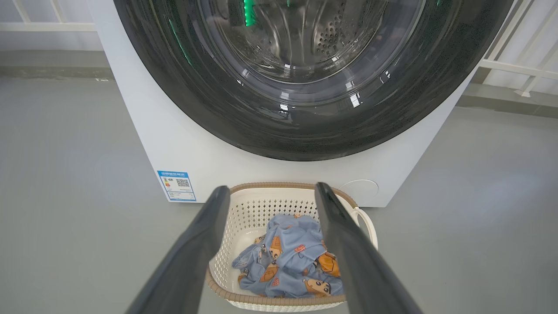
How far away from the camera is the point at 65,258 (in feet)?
1.370

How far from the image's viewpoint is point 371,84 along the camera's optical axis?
32.7cm

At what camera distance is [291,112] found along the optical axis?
1.144 ft

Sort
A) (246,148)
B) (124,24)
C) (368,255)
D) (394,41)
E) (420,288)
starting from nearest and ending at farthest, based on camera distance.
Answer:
(368,255), (124,24), (394,41), (246,148), (420,288)

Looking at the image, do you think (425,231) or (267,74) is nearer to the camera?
(267,74)

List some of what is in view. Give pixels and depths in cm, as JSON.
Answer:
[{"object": "round service cap", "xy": [360, 190], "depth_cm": 50.8}, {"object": "white washing machine", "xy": [174, 144], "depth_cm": 39.6}, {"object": "cream basket", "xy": [261, 209], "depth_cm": 47.6}, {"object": "light blue clothes", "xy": [287, 257], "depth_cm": 36.2}, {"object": "blue energy label", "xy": [177, 185], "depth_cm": 47.4}]

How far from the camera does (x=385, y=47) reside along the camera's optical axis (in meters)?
0.309

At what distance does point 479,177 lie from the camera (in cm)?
68.5

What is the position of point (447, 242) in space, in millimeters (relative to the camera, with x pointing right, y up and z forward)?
(406, -216, 509)

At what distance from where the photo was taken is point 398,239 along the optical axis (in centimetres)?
50.7

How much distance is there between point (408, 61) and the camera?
0.292 meters

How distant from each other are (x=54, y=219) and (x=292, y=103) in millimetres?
598

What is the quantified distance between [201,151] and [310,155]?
0.667 feet

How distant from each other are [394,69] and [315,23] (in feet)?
0.434

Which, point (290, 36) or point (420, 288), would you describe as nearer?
point (290, 36)

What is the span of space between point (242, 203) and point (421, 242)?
1.409 ft

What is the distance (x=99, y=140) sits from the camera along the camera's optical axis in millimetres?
673

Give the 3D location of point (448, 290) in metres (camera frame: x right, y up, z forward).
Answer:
(0.349, -0.284, 0.429)
